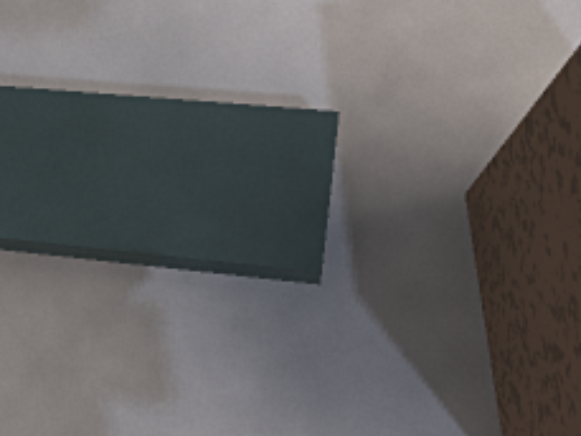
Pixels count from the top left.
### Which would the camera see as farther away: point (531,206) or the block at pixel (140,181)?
the block at pixel (140,181)

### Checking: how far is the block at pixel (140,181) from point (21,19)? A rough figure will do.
3 inches

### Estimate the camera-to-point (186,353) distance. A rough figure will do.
8 inches

